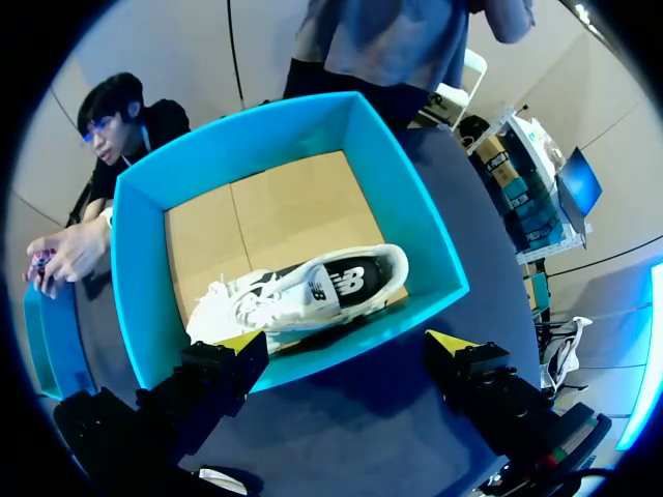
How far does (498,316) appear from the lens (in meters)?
0.361

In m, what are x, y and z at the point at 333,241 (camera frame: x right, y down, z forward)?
(-0.020, -0.020, 0.333)

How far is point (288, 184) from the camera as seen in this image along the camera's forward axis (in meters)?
0.341

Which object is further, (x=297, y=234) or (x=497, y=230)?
(x=497, y=230)

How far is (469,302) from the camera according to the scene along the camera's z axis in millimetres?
355

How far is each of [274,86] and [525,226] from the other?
183.5 cm

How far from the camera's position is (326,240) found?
0.332 metres

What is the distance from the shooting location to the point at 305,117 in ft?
0.858

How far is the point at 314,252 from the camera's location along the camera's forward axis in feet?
1.064

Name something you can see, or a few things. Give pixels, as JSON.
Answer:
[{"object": "blue shoebox", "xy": [140, 260]}]

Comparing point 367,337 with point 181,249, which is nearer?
point 367,337

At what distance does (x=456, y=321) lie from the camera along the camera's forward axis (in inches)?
13.43

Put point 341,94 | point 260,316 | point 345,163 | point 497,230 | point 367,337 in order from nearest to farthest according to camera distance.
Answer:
point 367,337
point 260,316
point 341,94
point 345,163
point 497,230

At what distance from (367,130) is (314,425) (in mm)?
447

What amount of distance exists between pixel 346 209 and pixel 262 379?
0.274 meters

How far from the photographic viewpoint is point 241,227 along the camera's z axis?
31.2cm

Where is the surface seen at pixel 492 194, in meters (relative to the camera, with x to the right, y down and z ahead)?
(0.897, -0.371, 1.083)

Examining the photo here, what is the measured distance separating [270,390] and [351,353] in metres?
0.193
